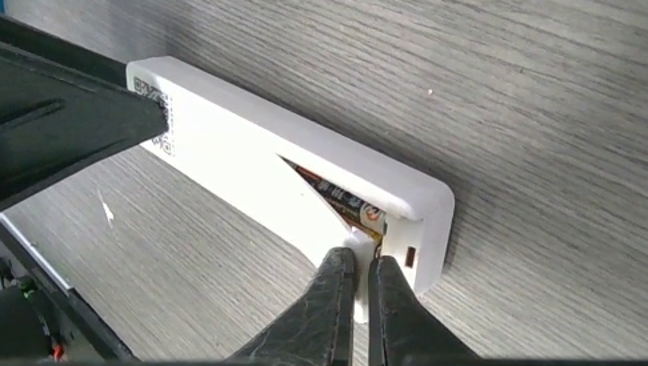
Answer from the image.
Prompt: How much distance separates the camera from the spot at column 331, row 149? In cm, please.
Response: approximately 17.6 centimetres

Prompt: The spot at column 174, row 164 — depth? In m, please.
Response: approximately 0.225 metres

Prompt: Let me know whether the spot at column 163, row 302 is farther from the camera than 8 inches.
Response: yes

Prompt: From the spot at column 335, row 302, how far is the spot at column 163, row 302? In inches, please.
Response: approximately 9.5 inches

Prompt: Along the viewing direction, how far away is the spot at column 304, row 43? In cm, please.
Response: approximately 19.0 centimetres

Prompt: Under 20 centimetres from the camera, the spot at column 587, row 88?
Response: yes

